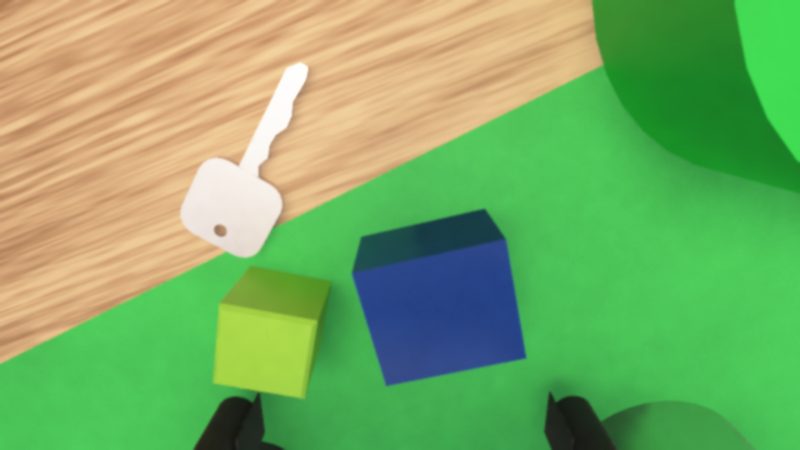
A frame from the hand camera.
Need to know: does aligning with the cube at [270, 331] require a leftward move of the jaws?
yes
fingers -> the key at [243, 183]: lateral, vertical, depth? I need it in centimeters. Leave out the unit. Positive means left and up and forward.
[5, 7, 1]
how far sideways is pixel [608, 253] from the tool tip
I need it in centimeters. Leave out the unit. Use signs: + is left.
-6
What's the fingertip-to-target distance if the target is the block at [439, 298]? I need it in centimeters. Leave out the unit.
5
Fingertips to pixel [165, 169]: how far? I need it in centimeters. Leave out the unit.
10
